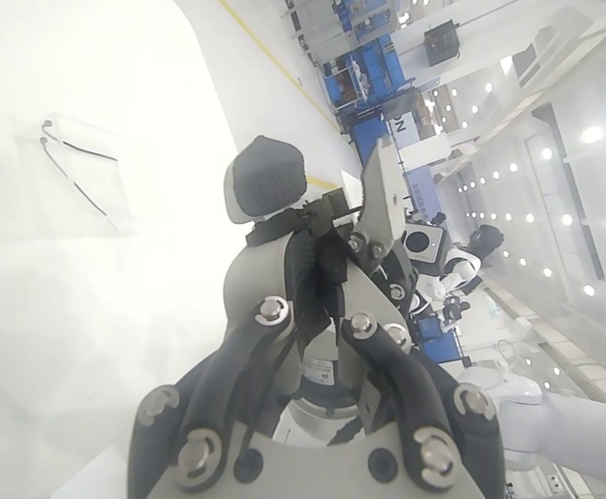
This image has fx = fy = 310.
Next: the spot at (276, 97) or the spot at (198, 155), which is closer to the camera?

The spot at (198, 155).

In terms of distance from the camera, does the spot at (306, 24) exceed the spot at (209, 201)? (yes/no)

Yes.

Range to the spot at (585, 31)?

536 cm.

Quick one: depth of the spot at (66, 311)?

28 cm.

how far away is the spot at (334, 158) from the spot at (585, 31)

543 cm.

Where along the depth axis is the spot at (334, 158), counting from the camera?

486 cm.

